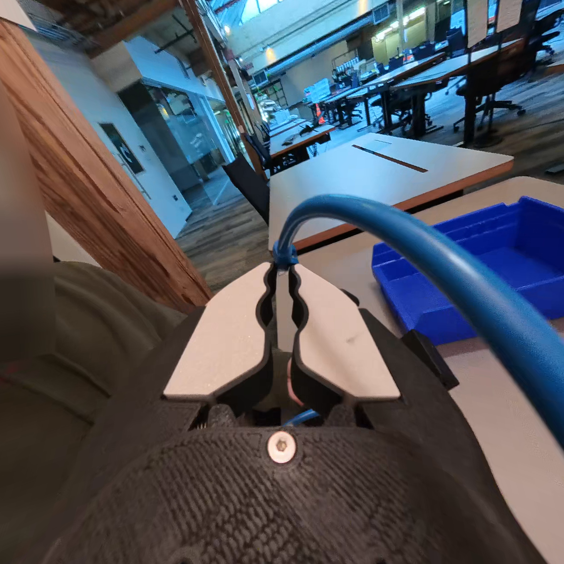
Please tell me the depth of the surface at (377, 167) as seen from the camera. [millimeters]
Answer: 1039 mm
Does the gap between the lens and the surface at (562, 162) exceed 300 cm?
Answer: no
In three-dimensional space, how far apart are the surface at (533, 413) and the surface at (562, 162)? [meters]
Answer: 2.657 m
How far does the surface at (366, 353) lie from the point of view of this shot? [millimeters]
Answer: 76 mm
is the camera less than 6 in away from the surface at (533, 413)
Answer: no
